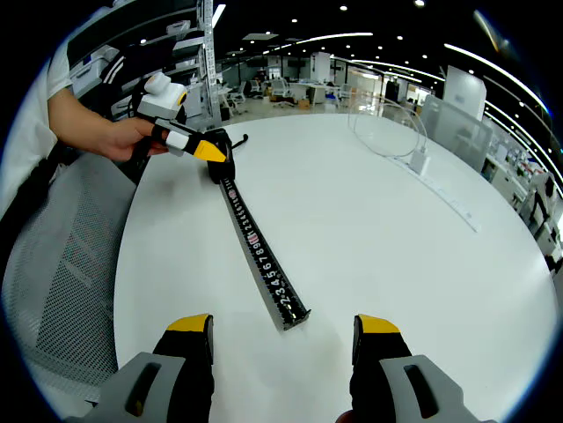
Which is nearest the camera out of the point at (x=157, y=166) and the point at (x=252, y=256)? The point at (x=252, y=256), by the look of it.
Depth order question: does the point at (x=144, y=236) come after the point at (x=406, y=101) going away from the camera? no
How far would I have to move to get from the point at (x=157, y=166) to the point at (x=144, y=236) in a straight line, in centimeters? They're about 27.6 centimetres apart.
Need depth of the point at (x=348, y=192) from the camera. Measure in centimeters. 27.2 centimetres, roughly.
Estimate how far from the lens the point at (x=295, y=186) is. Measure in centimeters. I'd estimate 28.4 centimetres.
